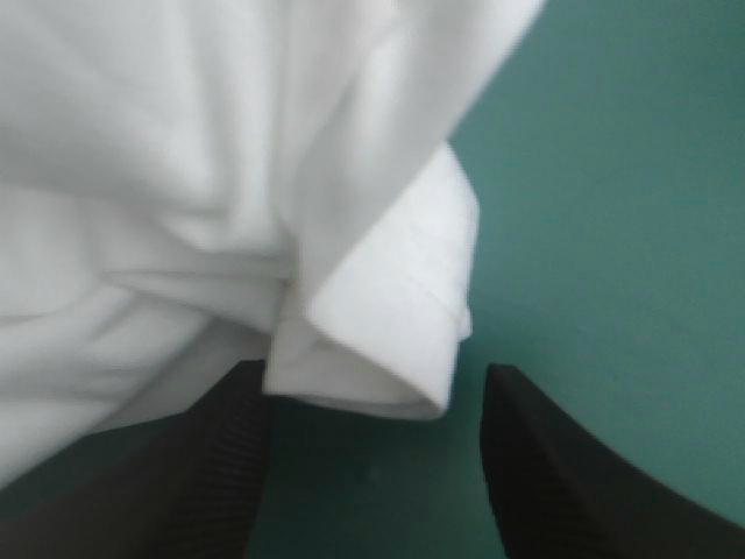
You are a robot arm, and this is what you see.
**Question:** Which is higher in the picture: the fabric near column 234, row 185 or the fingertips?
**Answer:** The fabric near column 234, row 185.

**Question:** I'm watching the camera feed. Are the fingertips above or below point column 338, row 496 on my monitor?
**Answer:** Above.

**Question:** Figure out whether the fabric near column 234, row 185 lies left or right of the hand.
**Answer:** Left.

